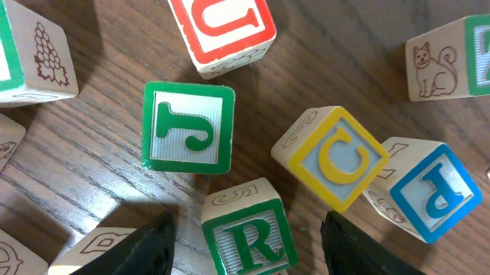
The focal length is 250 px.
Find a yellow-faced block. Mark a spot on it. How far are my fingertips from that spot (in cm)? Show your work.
Where the fingertips would meet: pixel (244, 225), depth: about 9.5 cm
Yellow-faced block: pixel (327, 150), depth: about 8.8 cm
Forward = object depth - fingertip depth = 8.8 - 9.5 = -0.7 cm
Right of the fingertips: about 2.9 cm
Down from the fingertips: about -2.9 cm
Straight-line distance = sqrt(forward^2 + right^2 + down^2) = sqrt((-0.7)^2 + 2.9^2 + (-2.9)^2) = 4.2 cm
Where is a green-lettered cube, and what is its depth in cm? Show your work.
Location: (246, 226)
Edge pixels: (208, 244), (287, 219)
Span in pixels = sqrt((287 - 208)^2 + (244 - 219)^2) = 83 px
Real span: about 2.9 cm
Distance = focal length * real span / span in pixels = 250 * 2.9 / 83 = 8.7 cm
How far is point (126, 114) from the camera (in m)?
0.11
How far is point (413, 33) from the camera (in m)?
0.12
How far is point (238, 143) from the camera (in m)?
0.12
